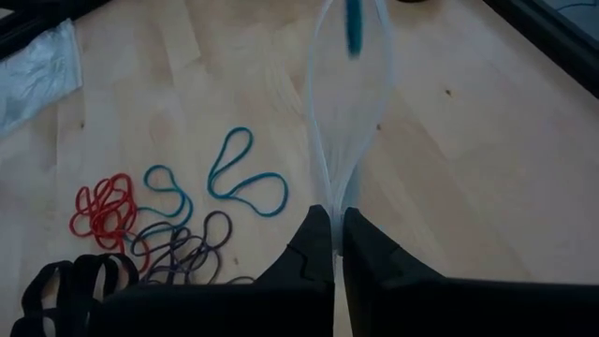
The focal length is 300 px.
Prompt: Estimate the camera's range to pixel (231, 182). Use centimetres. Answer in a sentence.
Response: It's roughly 29.6 cm from the lens.

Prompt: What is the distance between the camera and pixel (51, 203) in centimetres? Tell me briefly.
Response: Somewhere near 34.3 cm.

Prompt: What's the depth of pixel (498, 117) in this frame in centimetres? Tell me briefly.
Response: Close to 25.7 cm.

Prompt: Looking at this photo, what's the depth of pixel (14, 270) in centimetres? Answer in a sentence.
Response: It's 31.8 cm away.

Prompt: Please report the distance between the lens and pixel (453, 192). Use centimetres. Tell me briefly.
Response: Estimated at 24.1 cm.

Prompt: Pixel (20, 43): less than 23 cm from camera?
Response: Nope.

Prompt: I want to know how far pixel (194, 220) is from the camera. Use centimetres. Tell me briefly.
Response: 28.9 cm, roughly.

